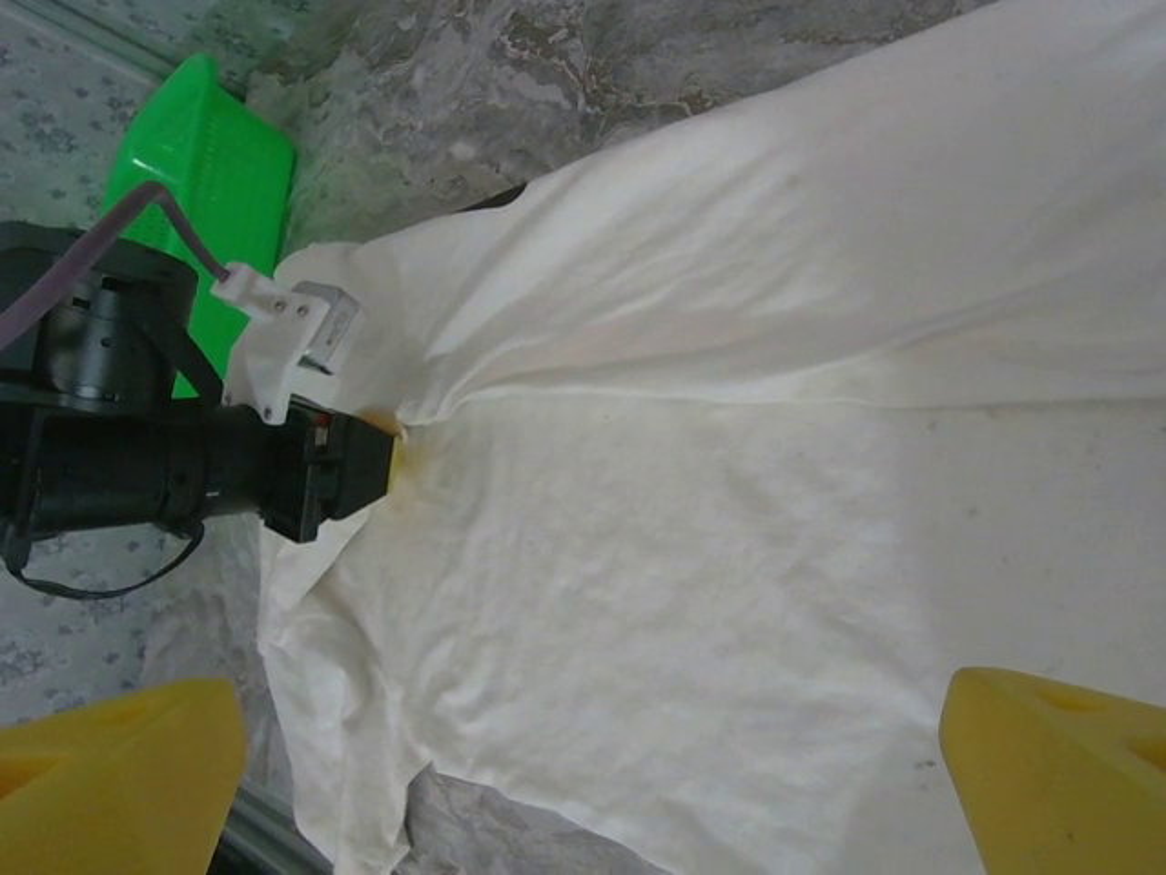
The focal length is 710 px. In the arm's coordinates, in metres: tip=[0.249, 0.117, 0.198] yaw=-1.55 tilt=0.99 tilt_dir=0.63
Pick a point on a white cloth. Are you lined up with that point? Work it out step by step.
White cloth: at (649, 609)
Spot straight below the gripper: (976, 676)
Offset right in the image ≈ -0.127 m
Offset up in the image ≈ 0.030 m
Image right, in the arm's axes = (cos(yaw), sin(yaw)) = (cos(-1.55), sin(-1.55)) = (0.021, -1.000)
Image up, in the arm's axes = (-sin(yaw), cos(yaw)) = (1.000, 0.021)
Move = offset right · image right + offset up · image up = -0.127 · (0.021, -1.000) + 0.030 · (1.000, 0.021) = (0.027, 0.128) m
New position = tip + move = (0.249, 0.117) + (0.027, 0.128) = (0.276, 0.245) m
Distance to move = √(0.027² + 0.128²) = 0.131 m
Lined up (within 0.02 m)? 0.131 ≥ 0.02, so no
